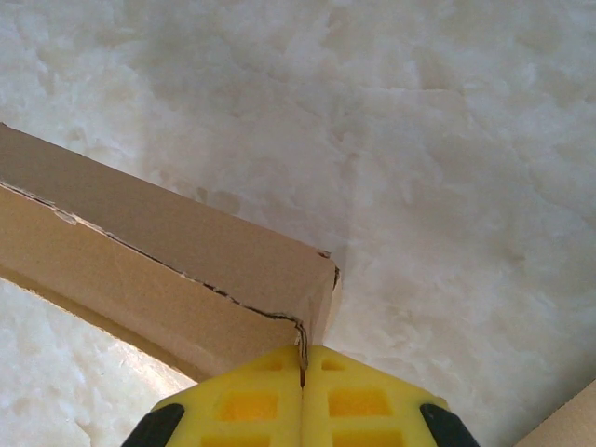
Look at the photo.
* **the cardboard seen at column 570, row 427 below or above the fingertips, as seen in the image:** below
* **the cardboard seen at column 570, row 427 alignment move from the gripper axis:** right: 15.6 centimetres, then down: 12.2 centimetres
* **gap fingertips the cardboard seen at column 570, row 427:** 20.9 centimetres
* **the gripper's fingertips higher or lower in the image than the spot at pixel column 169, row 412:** higher
